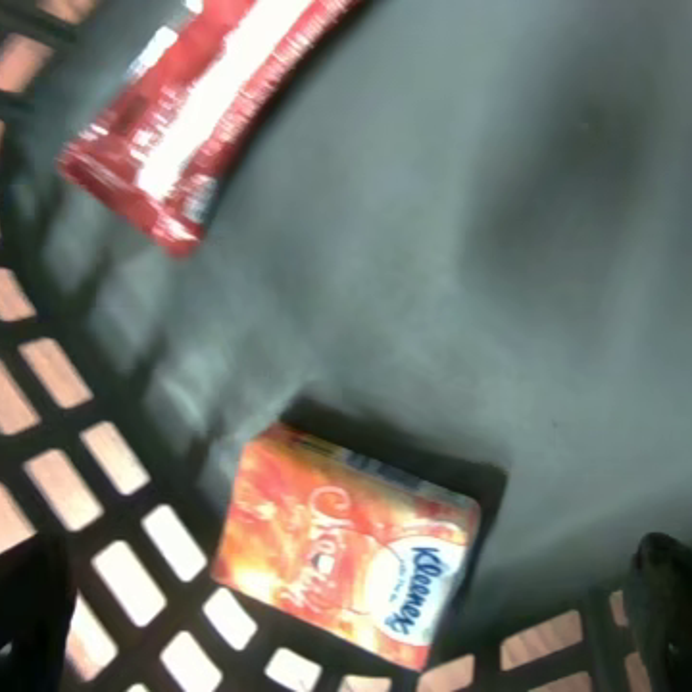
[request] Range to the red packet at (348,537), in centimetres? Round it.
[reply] 18
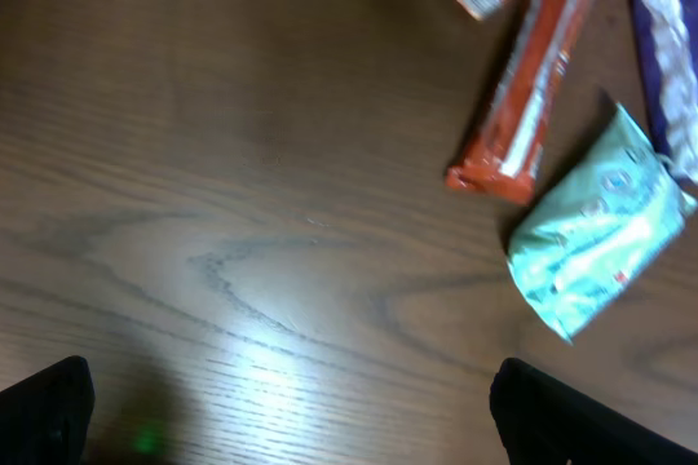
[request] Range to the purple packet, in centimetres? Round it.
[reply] 23
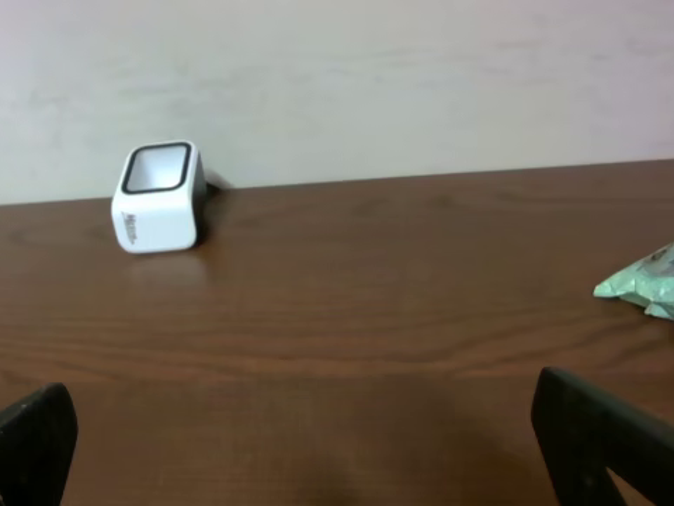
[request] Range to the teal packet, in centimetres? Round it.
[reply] 33
